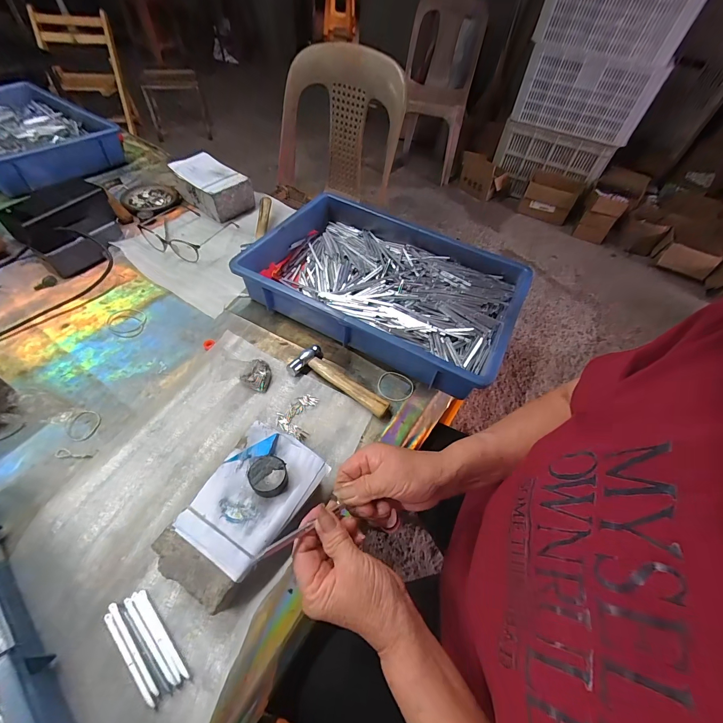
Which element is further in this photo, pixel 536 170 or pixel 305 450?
pixel 536 170

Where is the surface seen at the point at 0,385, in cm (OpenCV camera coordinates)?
(-43.5, 2.9, 39.9)

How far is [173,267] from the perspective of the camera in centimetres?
59.6

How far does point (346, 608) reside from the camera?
24.7 cm

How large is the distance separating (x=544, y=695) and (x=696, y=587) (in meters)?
0.105

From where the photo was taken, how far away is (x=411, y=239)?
0.619 metres

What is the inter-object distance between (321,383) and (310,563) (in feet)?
0.840

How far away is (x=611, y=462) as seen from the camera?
0.719 ft

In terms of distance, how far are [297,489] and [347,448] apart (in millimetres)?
92

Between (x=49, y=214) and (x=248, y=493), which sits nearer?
(x=248, y=493)

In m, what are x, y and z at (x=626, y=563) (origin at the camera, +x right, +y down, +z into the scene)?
(0.146, 0.111, 0.182)

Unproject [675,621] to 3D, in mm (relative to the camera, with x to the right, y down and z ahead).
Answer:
(147, 122, 155)

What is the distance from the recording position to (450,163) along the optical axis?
5.648 feet

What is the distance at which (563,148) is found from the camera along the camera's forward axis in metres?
1.429

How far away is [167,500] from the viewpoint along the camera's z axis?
367mm

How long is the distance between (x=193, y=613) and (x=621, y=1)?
6.099 feet

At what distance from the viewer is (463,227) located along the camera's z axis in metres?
1.605

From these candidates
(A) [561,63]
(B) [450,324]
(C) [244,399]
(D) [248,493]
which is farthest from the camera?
(A) [561,63]

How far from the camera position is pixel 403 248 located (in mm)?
624

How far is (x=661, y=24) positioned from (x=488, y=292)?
1.365m

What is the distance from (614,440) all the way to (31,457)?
0.589 meters

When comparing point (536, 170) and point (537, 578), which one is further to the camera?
point (536, 170)

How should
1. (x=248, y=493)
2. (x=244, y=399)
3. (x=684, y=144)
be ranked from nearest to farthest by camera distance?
(x=248, y=493) → (x=244, y=399) → (x=684, y=144)
